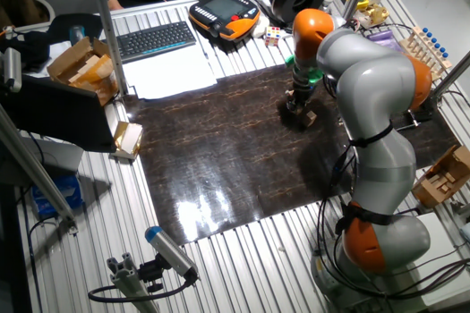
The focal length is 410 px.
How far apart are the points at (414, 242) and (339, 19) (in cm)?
68.7
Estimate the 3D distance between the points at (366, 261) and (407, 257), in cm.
9.9
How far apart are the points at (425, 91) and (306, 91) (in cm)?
56.2
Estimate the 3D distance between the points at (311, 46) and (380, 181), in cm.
49.6
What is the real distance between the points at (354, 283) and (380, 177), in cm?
37.7
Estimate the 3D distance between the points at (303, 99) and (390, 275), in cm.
78.1
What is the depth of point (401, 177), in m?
0.933
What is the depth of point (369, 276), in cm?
98.7
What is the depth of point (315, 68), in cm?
133.2
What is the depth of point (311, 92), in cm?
153.9
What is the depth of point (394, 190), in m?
0.938
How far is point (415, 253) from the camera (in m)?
0.973
